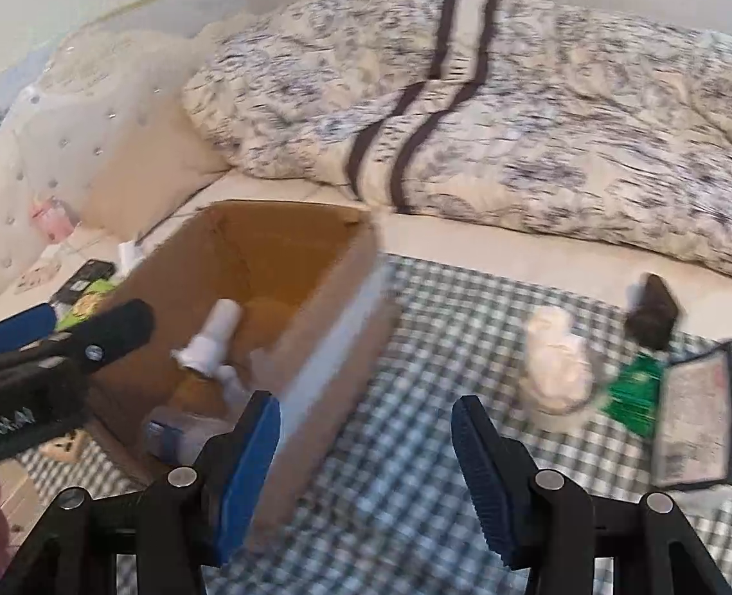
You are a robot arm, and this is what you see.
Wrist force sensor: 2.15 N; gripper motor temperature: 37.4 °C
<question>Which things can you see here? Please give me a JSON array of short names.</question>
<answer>["open cardboard box", "white bottle-like item", "checked cloth", "floral bedding", "beige pillow", "crumpled white wad", "shiny green item", "dark crumpled item", "flat dark-edged item", "gripper fingers"]</answer>
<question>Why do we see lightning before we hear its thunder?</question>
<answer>Light travels much faster than sound, so the flash reaches us first.</answer>
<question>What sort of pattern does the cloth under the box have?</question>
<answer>It has a dark and white checked pattern.</answer>
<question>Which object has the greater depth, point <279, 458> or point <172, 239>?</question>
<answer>Point <172, 239>.</answer>
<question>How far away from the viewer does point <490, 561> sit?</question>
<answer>23 centimeters.</answer>
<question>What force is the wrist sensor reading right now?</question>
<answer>2.15 N</answer>
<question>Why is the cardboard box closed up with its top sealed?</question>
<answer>It isn't; the box is open.</answer>
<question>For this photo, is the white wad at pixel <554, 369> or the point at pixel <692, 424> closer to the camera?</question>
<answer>The point at pixel <692, 424>.</answer>
